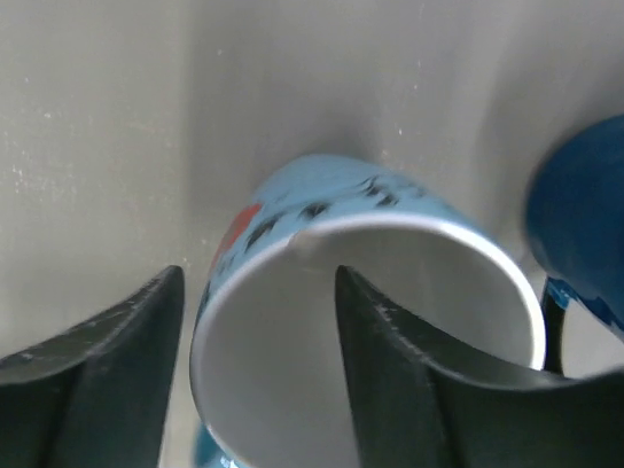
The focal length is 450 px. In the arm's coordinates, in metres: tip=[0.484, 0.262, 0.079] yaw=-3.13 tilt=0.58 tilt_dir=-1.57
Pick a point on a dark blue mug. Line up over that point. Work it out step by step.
Dark blue mug: at (583, 199)
Where the gripper would land: (260, 225)
Gap right in the image ≈ 0.119 m
Gap up in the image ≈ 0.022 m
Image right, in the arm's axes = (cos(yaw), sin(yaw)) = (cos(-3.13), sin(-3.13)) = (-1.000, -0.012)
Image up, in the arm's axes = (-sin(yaw), cos(yaw)) = (0.012, -1.000)
Move = gap right × image right + gap up × image up = 0.119 × (-1.000, -0.012) + 0.022 × (0.012, -1.000) = (-0.119, -0.023) m
New position = tip + move = (0.484, 0.262) + (-0.119, -0.023) = (0.365, 0.239) m
Length of the move = √((-0.119)² + (-0.023)²) = 0.121 m
Lined up already (within 0.02 m)? 0.121 ≥ 0.02, so no
